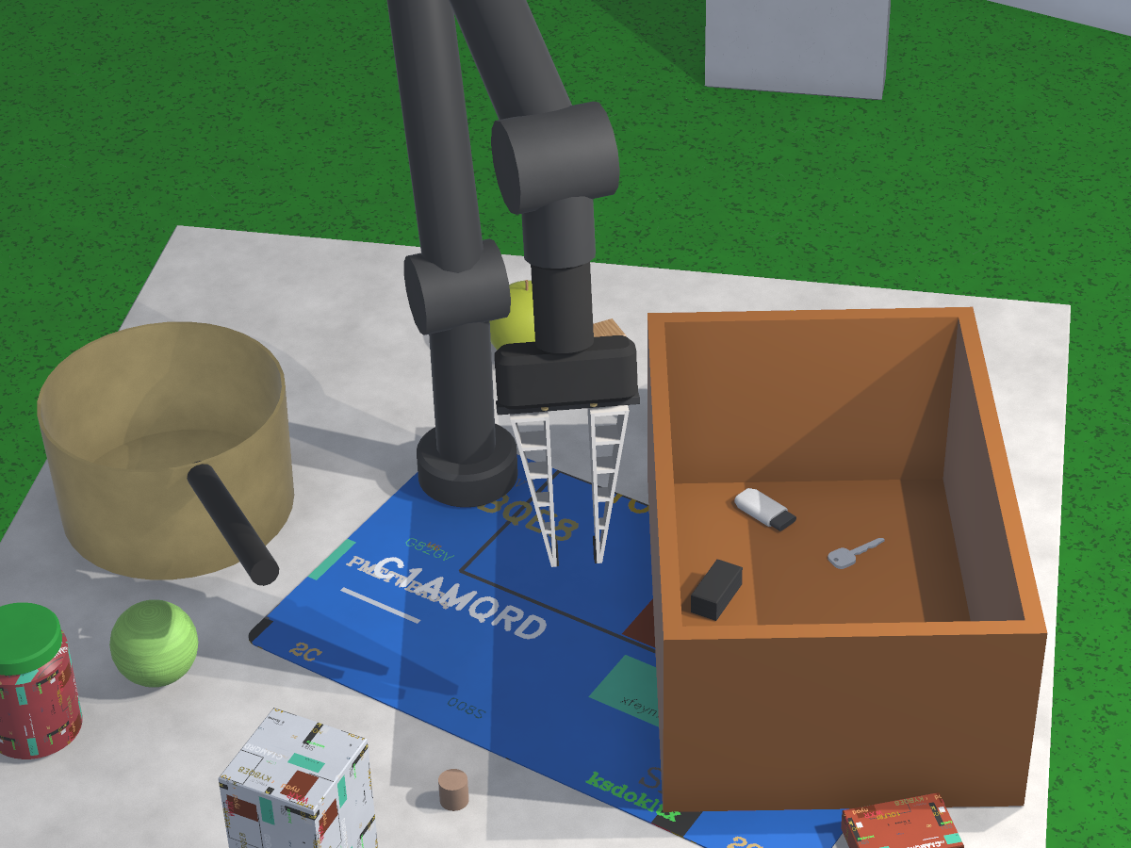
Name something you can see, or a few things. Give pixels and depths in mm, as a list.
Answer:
- cylinder (453, 790): 1768 mm
- key (848, 556): 1979 mm

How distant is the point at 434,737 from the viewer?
184.0 cm

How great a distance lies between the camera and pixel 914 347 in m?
1.973

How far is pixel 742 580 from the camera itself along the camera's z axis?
1.963 m

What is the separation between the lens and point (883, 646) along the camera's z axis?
1673mm

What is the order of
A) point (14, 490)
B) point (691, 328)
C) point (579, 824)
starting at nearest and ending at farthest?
point (579, 824), point (691, 328), point (14, 490)

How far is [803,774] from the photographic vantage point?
68.91 inches

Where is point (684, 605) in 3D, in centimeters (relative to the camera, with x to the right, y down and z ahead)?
(9.4, 14.3, 194.2)

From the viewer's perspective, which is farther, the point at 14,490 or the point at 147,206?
the point at 147,206

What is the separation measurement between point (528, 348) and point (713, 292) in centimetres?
60.6

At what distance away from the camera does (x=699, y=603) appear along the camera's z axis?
1.923 meters

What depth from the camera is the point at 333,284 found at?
2308mm

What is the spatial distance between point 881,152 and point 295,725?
2.556 m

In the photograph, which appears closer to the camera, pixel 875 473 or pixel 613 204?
pixel 875 473

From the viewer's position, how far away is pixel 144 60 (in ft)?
13.878

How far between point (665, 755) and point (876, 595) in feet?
0.950

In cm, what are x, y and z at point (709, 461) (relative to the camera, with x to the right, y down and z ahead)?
(12.0, 3.1, 204.5)

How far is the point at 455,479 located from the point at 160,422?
0.281 meters
